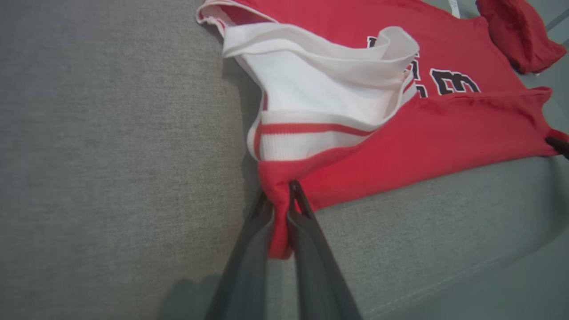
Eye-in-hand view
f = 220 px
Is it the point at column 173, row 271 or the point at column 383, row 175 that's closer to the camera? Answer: point at column 173, row 271
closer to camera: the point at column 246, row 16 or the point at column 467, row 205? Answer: point at column 246, row 16
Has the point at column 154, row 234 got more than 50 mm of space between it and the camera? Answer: Yes.
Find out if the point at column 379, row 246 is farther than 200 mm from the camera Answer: No.
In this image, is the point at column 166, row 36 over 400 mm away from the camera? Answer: No.
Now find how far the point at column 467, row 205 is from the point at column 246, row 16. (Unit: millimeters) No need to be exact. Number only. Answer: 242
